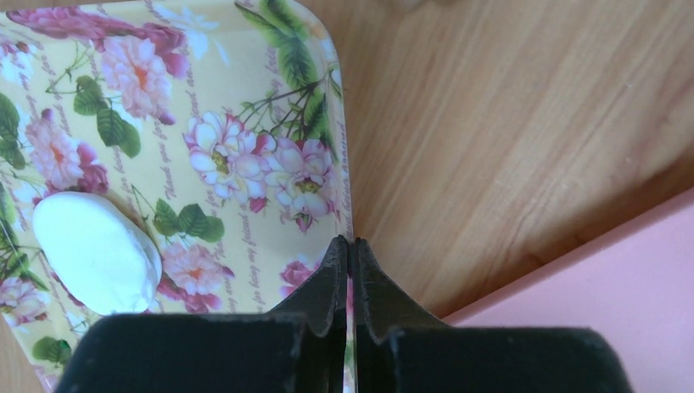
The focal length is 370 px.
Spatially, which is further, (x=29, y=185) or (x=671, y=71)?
(x=29, y=185)

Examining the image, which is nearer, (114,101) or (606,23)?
(606,23)

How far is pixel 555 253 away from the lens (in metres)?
0.137

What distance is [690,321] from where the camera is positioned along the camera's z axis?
134 mm

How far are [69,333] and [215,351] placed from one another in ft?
0.814

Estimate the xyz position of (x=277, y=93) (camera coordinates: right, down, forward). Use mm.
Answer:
(-25, -37, 133)

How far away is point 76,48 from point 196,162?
59mm

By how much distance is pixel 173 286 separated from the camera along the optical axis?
0.591 ft

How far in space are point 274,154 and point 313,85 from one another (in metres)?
0.031

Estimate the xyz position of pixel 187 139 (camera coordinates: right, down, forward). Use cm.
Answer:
(-6.3, -2.2, 14.6)

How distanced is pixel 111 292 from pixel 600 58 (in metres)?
0.225

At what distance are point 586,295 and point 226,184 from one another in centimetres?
15.0

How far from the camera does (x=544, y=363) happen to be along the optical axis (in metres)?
0.032

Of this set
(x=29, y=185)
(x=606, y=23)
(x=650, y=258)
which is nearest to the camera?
(x=606, y=23)

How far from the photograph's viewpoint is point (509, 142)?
12.5cm

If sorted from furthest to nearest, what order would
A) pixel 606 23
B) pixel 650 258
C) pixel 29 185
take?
pixel 29 185
pixel 650 258
pixel 606 23

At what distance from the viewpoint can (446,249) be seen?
0.148m

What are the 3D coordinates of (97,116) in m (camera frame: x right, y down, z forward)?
(-0.101, -0.032, 0.150)

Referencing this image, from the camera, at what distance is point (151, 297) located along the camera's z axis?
18.3cm

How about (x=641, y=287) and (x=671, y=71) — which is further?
(x=641, y=287)

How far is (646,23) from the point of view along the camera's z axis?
103mm

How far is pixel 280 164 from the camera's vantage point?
5.65 inches

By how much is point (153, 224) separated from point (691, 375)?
0.236 metres
